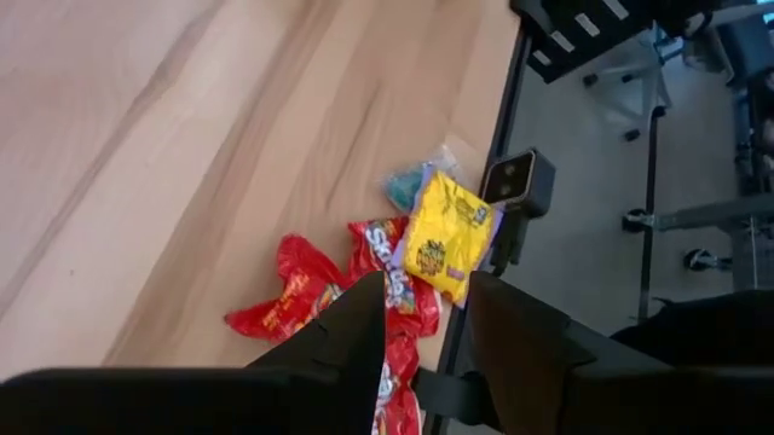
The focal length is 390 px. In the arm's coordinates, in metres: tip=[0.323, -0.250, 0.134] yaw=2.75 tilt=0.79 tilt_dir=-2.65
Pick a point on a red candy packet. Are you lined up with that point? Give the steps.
Red candy packet: at (413, 301)
Going straight down, the gripper lands at: (296, 300)
Offset right in the image ≈ 0.084 m
Offset up in the image ≈ 0.001 m
Image right, in the arm's axes = (cos(yaw), sin(yaw)) = (cos(2.75), sin(2.75)) = (-0.924, 0.382)
Image up, in the arm's axes = (-sin(yaw), cos(yaw)) = (-0.382, -0.924)
Move = offset right · image right + offset up · image up = 0.084 · (-0.924, 0.382) + 0.001 · (-0.382, -0.924) = (-0.078, 0.031) m
Target = tip + move = (0.323, -0.250) + (-0.078, 0.031) = (0.245, -0.219) m
Length of the move = √((-0.078)² + 0.031²) = 0.084 m
Lined up (within 0.02 m)? 0.084 ≥ 0.02, so no
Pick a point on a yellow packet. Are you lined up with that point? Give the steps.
Yellow packet: at (442, 248)
Going straight down, the gripper lands at: (296, 300)
Offset right in the image ≈ 0.098 m
Offset up in the image ≈ 0.035 m
Image right, in the arm's axes = (cos(yaw), sin(yaw)) = (cos(2.75), sin(2.75)) = (-0.924, 0.382)
Image up, in the arm's axes = (-sin(yaw), cos(yaw)) = (-0.382, -0.924)
Move = offset right · image right + offset up · image up = 0.098 · (-0.924, 0.382) + 0.035 · (-0.382, -0.924) = (-0.104, 0.005) m
Target = tip + move = (0.323, -0.250) + (-0.104, 0.005) = (0.219, -0.245) m
Length of the move = √((-0.104)² + 0.005²) = 0.104 m
Lined up (within 0.02 m)? 0.104 ≥ 0.02, so no
